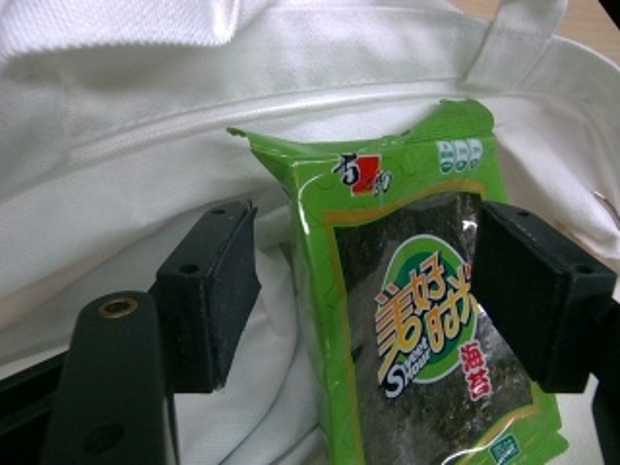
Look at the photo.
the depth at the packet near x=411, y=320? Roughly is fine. 0.14 m
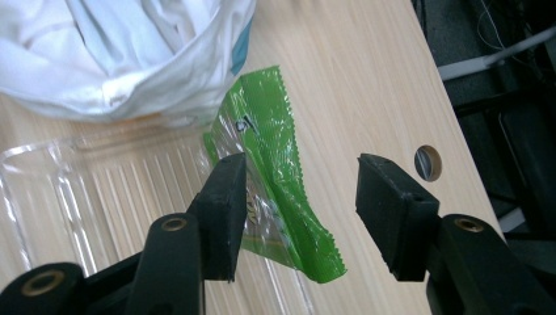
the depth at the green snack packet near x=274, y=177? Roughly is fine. 0.15 m
